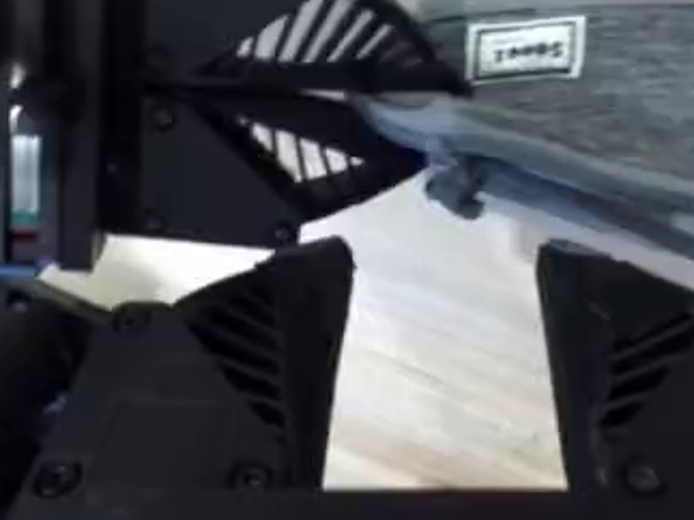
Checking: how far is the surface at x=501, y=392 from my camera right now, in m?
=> It's roughly 0.348 m from the lens.
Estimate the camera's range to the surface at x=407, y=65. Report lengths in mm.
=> 224 mm, roughly.
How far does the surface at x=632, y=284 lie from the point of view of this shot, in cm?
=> 16.1 cm or so.
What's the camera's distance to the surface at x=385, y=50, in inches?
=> I'd estimate 8.7 in.
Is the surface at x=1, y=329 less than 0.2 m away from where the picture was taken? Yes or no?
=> no
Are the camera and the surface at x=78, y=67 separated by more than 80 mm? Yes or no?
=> yes
